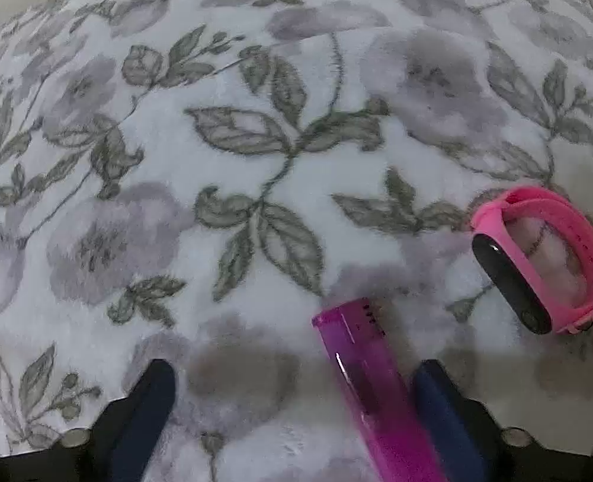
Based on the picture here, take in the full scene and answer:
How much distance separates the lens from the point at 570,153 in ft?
0.45

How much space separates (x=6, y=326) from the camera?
13.7 cm

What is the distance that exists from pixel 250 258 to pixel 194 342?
0.04m

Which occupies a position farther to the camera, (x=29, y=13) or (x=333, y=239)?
(x=29, y=13)

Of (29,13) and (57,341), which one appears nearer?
(57,341)

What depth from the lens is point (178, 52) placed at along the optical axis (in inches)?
7.32

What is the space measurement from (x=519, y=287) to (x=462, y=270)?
0.02m

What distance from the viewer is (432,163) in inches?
5.58

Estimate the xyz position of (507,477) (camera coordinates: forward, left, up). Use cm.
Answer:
(5.5, -4.5, -4.8)

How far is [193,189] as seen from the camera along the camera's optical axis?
5.88 inches

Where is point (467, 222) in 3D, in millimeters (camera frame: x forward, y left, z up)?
(131, -66, 8)

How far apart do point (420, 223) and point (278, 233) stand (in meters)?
0.05

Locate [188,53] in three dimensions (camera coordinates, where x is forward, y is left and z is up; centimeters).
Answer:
(18.4, 6.1, 10.9)

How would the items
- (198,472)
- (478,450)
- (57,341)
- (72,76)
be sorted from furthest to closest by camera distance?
(72,76) > (57,341) > (198,472) > (478,450)

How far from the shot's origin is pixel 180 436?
0.11m

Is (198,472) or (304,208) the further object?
(304,208)

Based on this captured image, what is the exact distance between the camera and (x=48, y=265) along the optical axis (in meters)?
0.15

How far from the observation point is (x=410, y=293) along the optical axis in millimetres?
124

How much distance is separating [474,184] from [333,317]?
80 mm

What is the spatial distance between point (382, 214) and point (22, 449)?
19.6 cm

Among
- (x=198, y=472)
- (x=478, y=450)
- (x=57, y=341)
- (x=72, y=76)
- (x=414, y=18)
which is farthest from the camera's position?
(x=72, y=76)

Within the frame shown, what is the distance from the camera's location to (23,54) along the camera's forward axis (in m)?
0.23

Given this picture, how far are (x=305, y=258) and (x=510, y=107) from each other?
0.414ft
